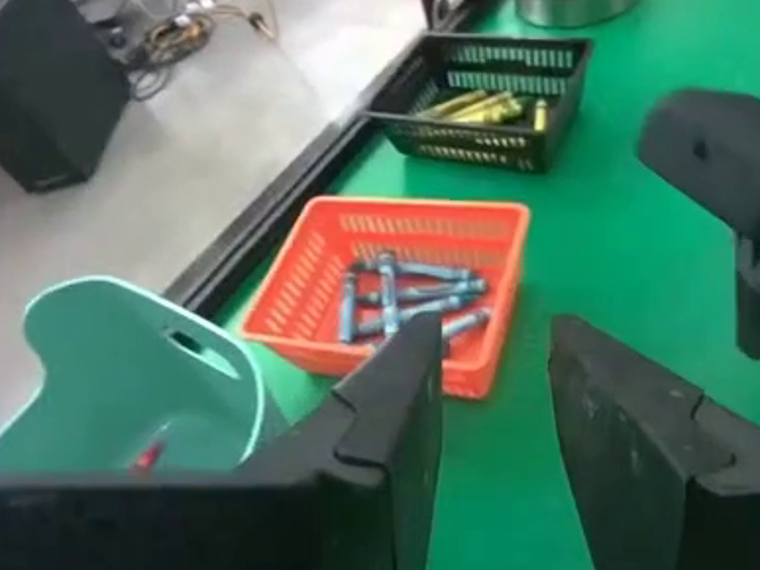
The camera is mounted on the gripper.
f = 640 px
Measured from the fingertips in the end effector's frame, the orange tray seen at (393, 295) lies 0.040 m left, 0.123 m down and 0.271 m forward.
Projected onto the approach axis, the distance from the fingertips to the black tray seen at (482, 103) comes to 0.438 m.
